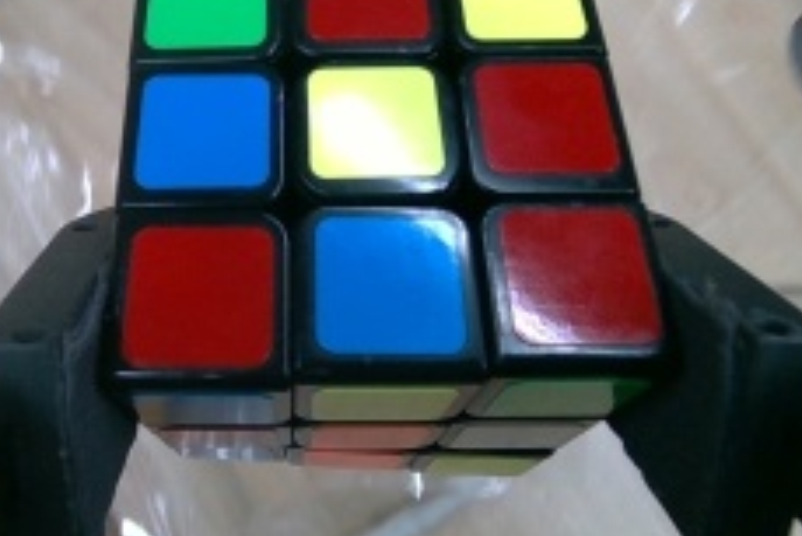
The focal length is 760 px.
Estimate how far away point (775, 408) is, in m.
0.066
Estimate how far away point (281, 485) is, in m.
0.250
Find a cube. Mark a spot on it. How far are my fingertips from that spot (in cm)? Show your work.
Where the fingertips would meet: at (360, 258), depth ≈ 11.2 cm
Cube: at (376, 155), depth ≈ 8.4 cm
Ahead = object depth - fingertip depth = 8.4 - 11.2 = -2.8 cm
Right of the fingertips ≈ 0.0 cm
Down from the fingertips ≈ -1.3 cm
Straight-line distance = sqrt(ahead^2 + right^2 + down^2) = sqrt((-2.8)^2 + 0.0^2 + (-1.3)^2) = 3.1 cm
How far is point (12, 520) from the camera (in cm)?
6.9
